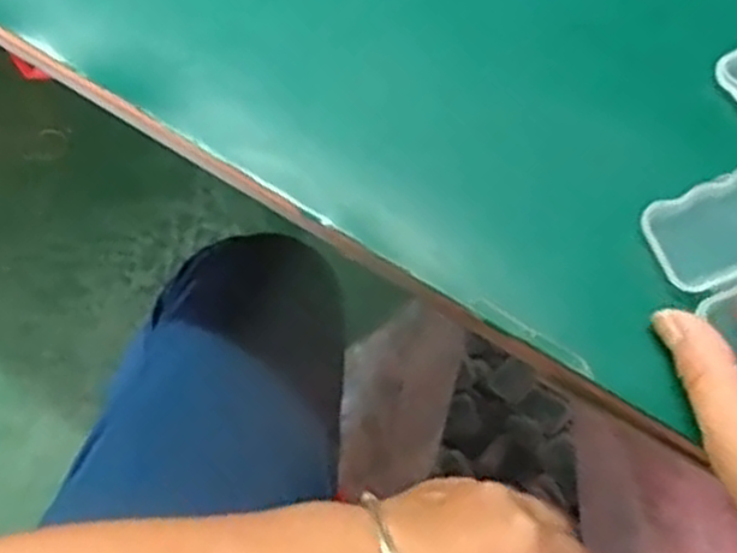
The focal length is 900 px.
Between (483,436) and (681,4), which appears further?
(483,436)

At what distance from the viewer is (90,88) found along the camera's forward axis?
0.387 meters

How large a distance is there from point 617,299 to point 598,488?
1.641 ft

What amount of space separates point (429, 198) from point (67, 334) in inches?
33.29

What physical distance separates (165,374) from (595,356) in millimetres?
298

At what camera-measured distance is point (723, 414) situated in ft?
1.100

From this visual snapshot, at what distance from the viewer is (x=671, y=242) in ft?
1.228

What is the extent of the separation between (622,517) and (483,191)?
1.690ft

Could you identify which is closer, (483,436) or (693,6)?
(693,6)

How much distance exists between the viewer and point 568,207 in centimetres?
38.9

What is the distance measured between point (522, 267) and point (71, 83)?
0.211 metres

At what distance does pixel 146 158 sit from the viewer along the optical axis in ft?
3.818

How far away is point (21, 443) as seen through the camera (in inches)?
41.67

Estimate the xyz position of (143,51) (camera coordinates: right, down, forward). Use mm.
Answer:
(-103, -103, 398)

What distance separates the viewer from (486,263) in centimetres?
37.6

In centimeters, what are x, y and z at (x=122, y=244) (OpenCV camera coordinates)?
(-32.1, -4.1, 114.9)

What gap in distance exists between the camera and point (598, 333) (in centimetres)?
37.0

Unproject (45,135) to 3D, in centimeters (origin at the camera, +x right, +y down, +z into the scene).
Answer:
(-43.7, -19.0, 116.5)

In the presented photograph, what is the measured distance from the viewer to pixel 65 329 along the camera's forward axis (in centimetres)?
112.2

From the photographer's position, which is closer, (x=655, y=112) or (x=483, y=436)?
(x=655, y=112)

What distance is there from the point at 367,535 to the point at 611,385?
0.419 feet
